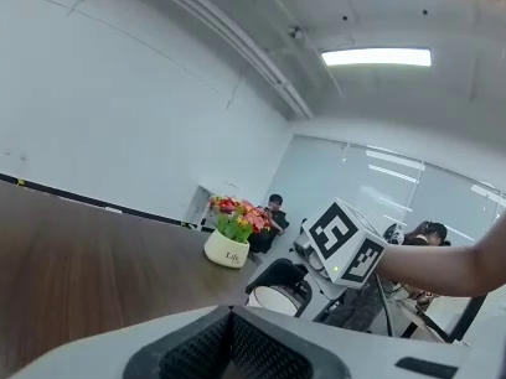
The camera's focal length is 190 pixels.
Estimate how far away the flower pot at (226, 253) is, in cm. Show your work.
Actual size ≈ 11.7 cm
Edges: (206, 243), (245, 258)
Apparent size = √((245 − 206)² + (258 − 243)²) = 42 px
Depth = focal length × actual size ÷ apparent size = 190 × 11.7 ÷ 42 = 52.9 cm
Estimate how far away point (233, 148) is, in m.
2.895
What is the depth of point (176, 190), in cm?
269.5
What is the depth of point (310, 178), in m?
2.793
